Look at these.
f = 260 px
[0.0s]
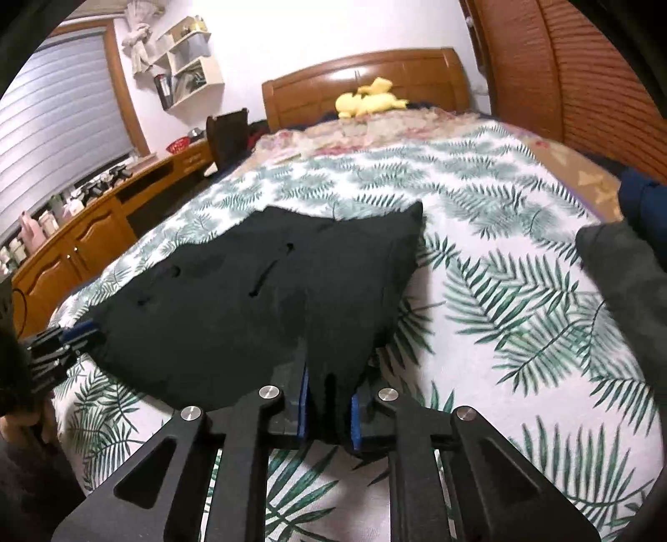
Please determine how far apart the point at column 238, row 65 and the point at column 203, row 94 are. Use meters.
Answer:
Roughly 0.40 m.
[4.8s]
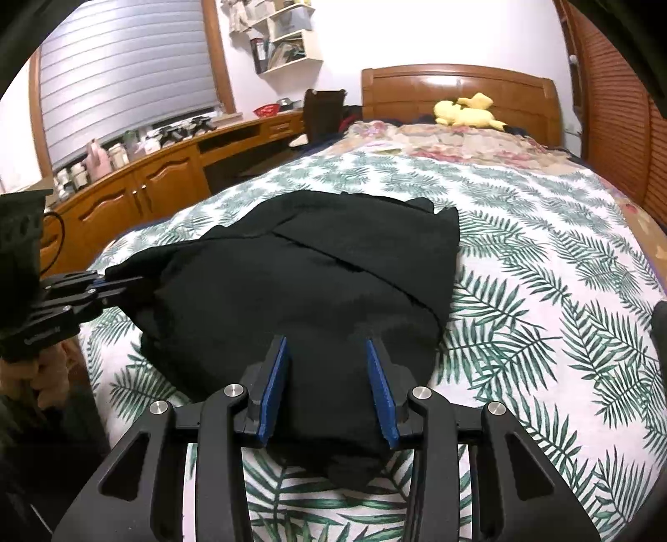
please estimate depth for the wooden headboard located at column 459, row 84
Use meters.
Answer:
1.19 m from the camera.
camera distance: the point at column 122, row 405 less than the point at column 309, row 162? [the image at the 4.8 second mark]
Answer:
Yes
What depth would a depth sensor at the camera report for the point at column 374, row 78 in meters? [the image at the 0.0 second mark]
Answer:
The depth is 1.34 m.
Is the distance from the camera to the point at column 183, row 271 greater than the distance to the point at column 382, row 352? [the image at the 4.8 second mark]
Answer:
Yes
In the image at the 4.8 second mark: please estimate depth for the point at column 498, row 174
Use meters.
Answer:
Its depth is about 0.59 m.
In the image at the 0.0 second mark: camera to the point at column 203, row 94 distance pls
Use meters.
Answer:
I'd say 1.63 m.
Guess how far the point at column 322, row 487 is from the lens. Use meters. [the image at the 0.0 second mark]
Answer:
Maybe 0.11 m.
